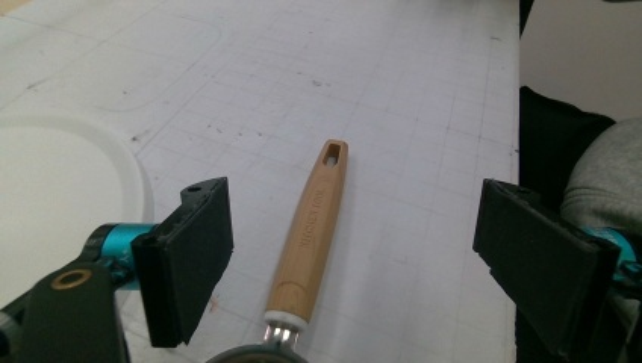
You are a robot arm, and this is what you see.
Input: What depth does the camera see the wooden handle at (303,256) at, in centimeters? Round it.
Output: Around 16 centimeters.
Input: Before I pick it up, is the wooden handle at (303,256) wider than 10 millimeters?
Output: Yes.
